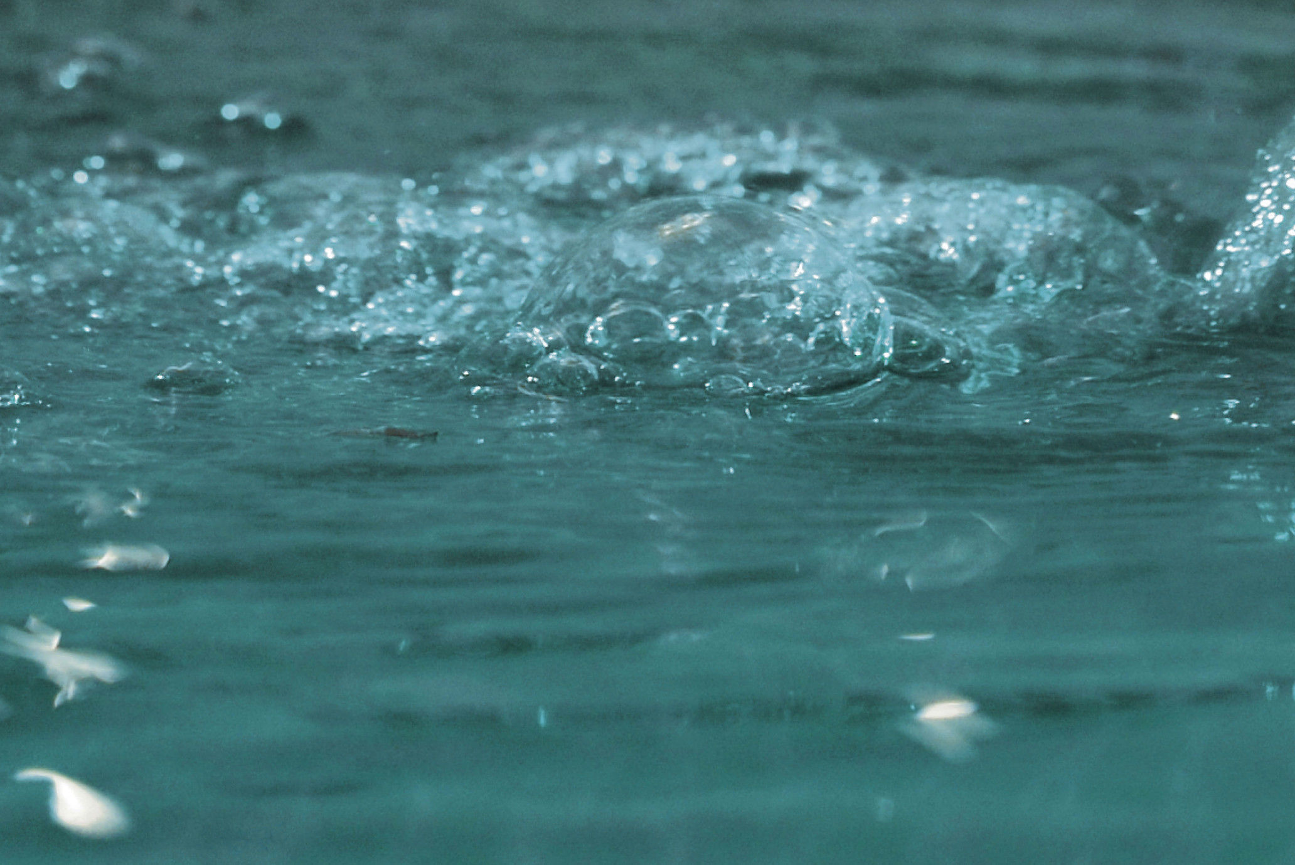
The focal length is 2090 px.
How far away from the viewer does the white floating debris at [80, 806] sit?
255 millimetres

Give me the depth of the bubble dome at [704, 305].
388 millimetres

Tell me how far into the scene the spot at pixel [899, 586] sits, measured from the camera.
298 millimetres

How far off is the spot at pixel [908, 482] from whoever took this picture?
329 millimetres

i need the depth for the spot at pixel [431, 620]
290 millimetres

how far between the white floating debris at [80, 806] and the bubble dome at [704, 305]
170 millimetres

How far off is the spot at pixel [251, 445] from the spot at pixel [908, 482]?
107 millimetres

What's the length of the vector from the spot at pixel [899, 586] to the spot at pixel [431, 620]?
67 millimetres

